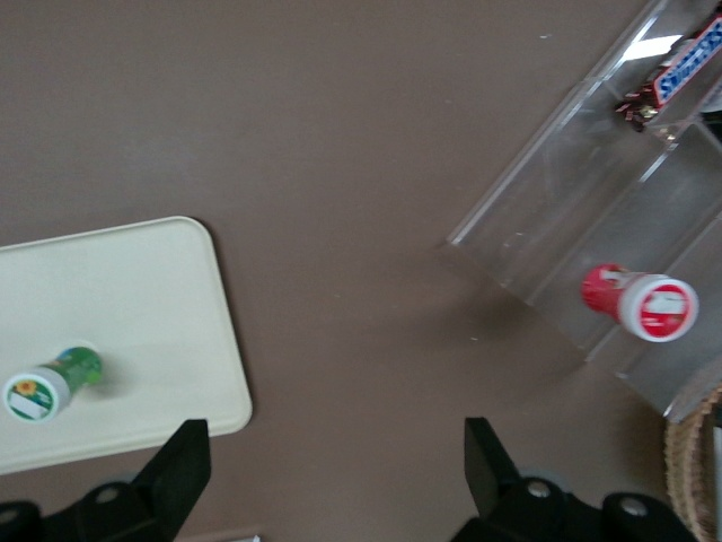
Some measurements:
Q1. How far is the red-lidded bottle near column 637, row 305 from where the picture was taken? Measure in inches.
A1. The distance from the camera to the red-lidded bottle near column 637, row 305 is 13.7 inches.

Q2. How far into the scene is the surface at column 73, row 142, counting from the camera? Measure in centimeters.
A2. Measured from the camera, the surface at column 73, row 142 is 46.9 centimeters away.

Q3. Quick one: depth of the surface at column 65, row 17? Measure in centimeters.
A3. Along the camera's viewing axis, the surface at column 65, row 17 is 44.7 centimeters out.

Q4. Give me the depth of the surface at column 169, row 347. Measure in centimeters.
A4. Measured from the camera, the surface at column 169, row 347 is 51.4 centimeters away.

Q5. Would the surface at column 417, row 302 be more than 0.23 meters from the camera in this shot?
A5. Yes.

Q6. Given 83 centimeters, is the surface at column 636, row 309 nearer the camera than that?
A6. Yes.

